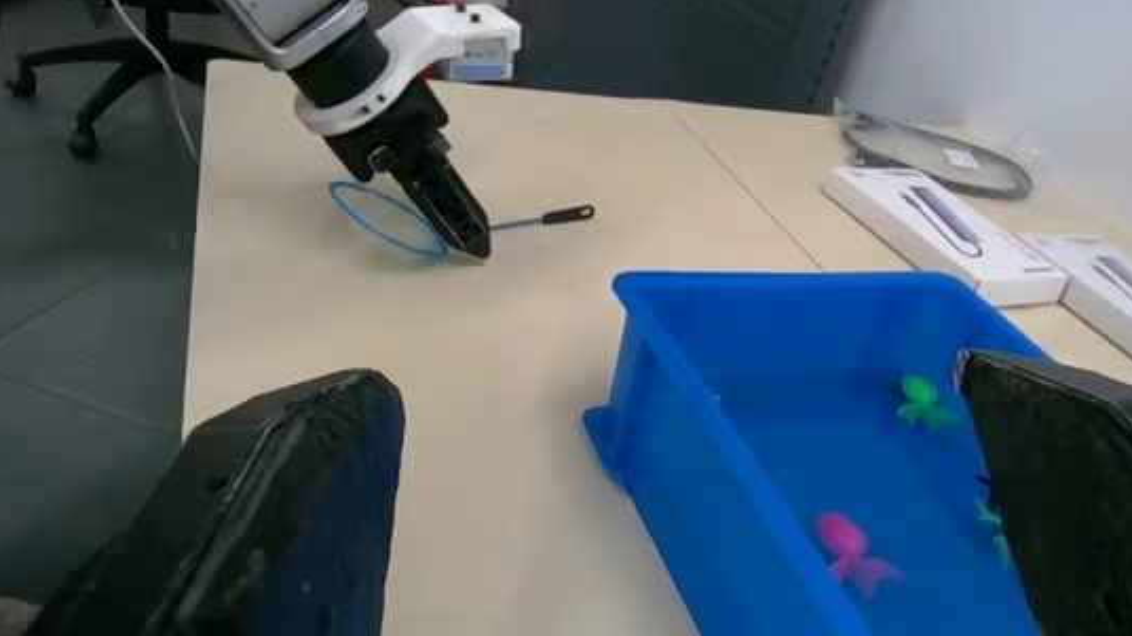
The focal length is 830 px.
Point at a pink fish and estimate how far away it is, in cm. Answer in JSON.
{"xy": [843, 537], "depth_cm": 33.6}
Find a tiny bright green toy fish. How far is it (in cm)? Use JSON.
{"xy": [923, 408], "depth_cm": 41.6}
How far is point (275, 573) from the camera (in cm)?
6.0
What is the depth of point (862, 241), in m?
0.644
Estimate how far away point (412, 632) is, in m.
0.276
